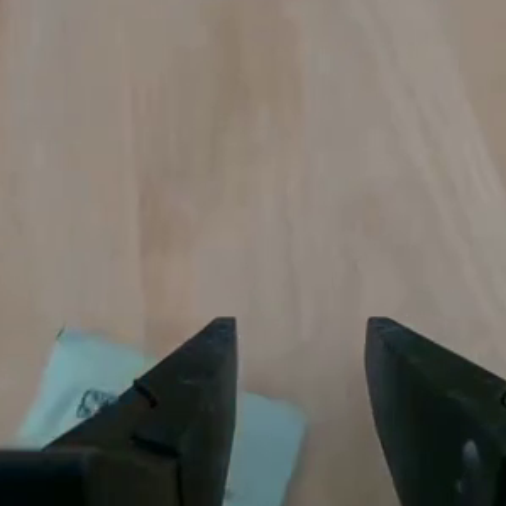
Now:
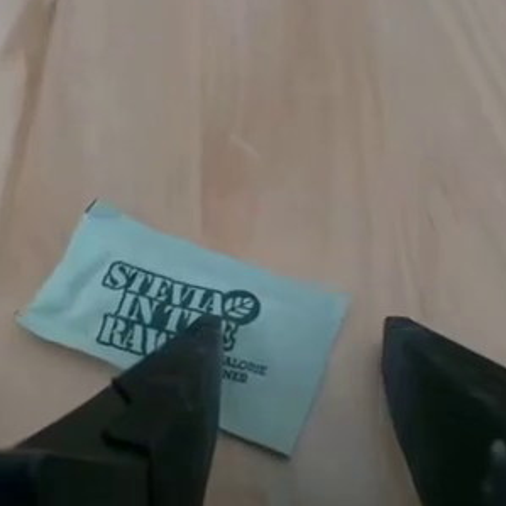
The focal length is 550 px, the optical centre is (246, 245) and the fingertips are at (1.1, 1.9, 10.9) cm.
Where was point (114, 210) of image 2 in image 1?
[81, 333]
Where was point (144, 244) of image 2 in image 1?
[106, 362]
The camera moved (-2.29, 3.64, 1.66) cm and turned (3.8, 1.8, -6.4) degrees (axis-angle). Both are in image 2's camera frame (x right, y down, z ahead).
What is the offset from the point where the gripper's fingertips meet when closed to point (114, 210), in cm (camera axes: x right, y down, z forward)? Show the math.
Same point in image 1: (81, 333)
Lens distortion: small
Corrected for the turn = (81, 333) rotated by (-3.8, -1.8, 6.4) degrees = (49, 351)
Parallax in y = 351 − 210 = 141 px
Pixels from centre = 351 − 245 = 106 px
Depth = (focal length × move down − pixels from centre × move ahead) / parallax = (550 × 3.64 − 106 × 1.66) / 141 = (2002 − 175.96) / 141 = 1826.04 / 141 = 13.0 cm
Right of the camera = (x − centre x) × depth / focal length = (114 − 246) × 13.0 / 550 = -3.1 cm
Down from the camera = (y − centre y) × depth / focal length = (210 − 245) × 13.0 / 550 = -0.8 cm
Offset = (right, down, depth) − fingertips = (-3.1, -0.8, 13.0) − (1.1, 1.9, 10.9) = (-4.2, -2.7, 2.1) cm
Between the fingers? no
